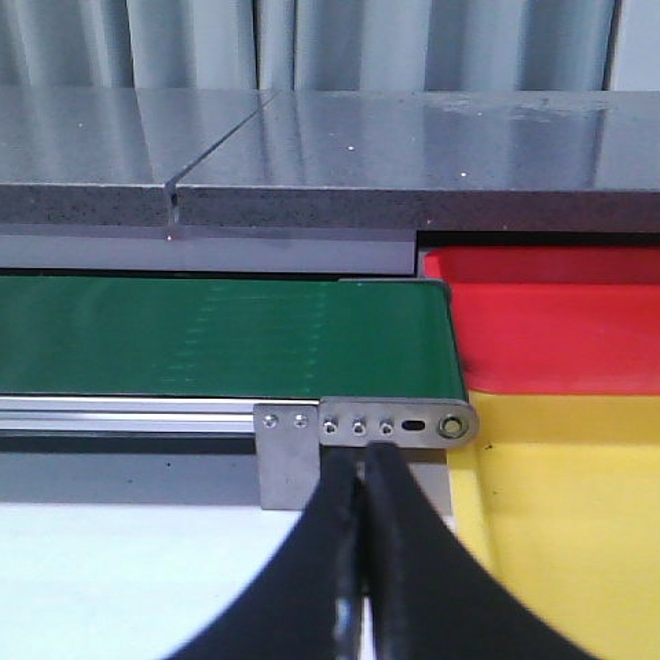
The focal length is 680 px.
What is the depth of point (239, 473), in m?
0.399
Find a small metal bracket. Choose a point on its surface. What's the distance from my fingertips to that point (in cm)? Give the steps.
Where the fingertips would meet: pixel (374, 500), depth ≈ 11.7 cm
Small metal bracket: pixel (286, 426), depth ≈ 34.6 cm
Ahead = object depth - fingertip depth = 34.6 - 11.7 = 22.9 cm
Right of the fingertips ≈ -3.9 cm
Down from the fingertips ≈ 2.6 cm
Distance = √(ahead² + right² + down²) = √(22.9² + (-3.9)² + 2.6²) = 23.4 cm
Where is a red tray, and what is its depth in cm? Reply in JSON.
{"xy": [552, 319], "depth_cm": 56.6}
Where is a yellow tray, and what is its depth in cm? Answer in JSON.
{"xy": [638, 519], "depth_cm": 35.9}
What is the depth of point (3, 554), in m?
0.346
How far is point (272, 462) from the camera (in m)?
0.357
